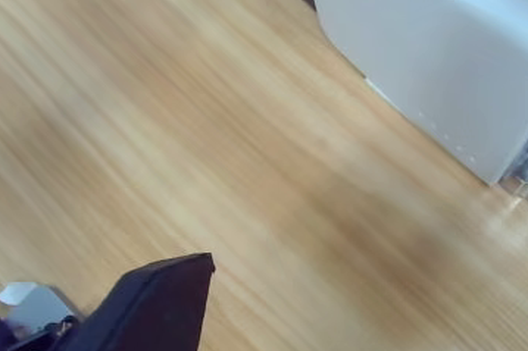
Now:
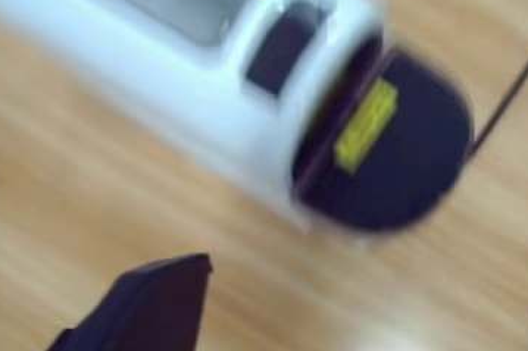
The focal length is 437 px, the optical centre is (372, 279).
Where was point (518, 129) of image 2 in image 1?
out of view
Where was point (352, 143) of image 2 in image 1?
out of view
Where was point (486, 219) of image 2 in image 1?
out of view
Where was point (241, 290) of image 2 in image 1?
[398, 244]
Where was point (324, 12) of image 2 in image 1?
out of view
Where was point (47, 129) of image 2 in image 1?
[218, 30]
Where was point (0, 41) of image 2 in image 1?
out of view
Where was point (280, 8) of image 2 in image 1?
out of view
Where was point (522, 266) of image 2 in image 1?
out of view
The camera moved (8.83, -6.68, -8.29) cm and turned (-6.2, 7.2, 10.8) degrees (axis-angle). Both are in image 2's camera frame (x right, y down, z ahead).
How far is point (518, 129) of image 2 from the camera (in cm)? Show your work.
In image 1: out of view, so can't triangulate
Depth by eye ≈ 40.8 cm
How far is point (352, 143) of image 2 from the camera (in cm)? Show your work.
In image 1: out of view, so can't triangulate
Depth by eye ≈ 23.0 cm
